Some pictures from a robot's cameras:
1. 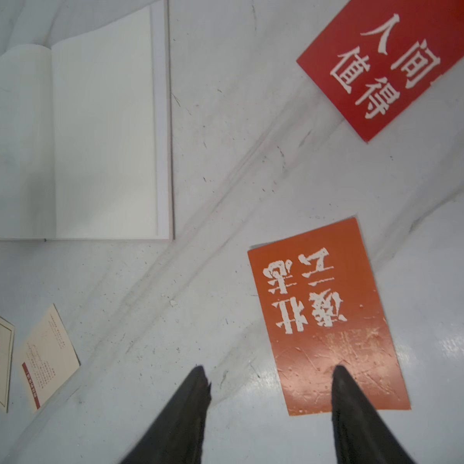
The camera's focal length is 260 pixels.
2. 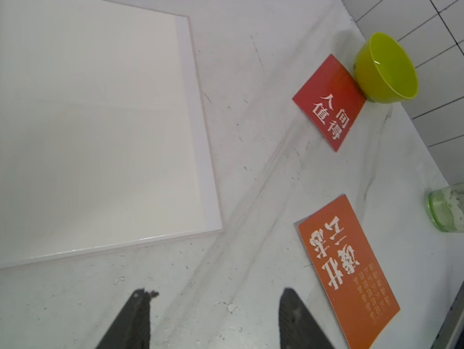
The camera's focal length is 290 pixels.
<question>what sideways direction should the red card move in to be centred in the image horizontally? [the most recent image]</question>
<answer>Left</answer>
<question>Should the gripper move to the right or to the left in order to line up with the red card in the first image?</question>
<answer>Right</answer>
